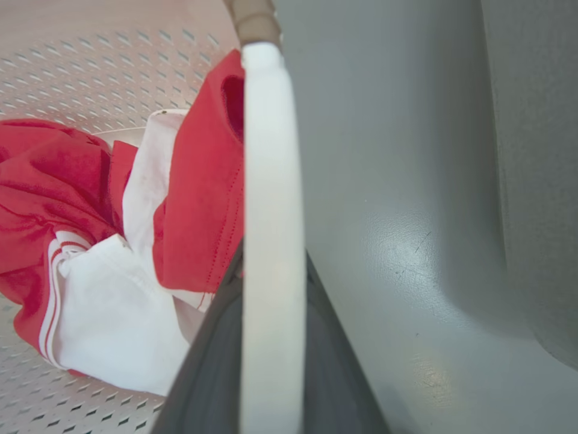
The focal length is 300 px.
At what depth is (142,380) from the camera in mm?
167

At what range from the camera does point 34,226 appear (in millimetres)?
165

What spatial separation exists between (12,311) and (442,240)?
0.335 meters

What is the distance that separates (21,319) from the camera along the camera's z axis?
0.177 metres

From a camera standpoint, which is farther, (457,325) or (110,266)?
(457,325)

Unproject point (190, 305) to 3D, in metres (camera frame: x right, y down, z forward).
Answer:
(-0.056, 0.051, 0.164)

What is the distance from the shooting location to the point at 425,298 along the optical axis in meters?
0.236

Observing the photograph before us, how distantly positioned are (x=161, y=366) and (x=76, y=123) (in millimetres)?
185

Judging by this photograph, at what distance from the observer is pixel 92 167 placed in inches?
7.49

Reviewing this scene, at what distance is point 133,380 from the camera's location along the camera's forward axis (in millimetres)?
168

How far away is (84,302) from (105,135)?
0.128 m

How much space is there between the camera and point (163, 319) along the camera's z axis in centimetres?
16.3

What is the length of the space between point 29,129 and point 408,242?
28.2 cm

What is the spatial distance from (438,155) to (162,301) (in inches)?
8.85

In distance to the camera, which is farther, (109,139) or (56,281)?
(109,139)

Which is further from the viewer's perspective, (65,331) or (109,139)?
(109,139)

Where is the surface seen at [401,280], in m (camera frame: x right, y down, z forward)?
(0.087, 0.049, 0.238)

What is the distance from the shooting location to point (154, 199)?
0.171 meters

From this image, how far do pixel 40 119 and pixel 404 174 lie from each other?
273mm

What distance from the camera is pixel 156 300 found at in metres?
0.165

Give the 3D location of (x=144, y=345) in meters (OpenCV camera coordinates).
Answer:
(-0.085, 0.076, 0.165)
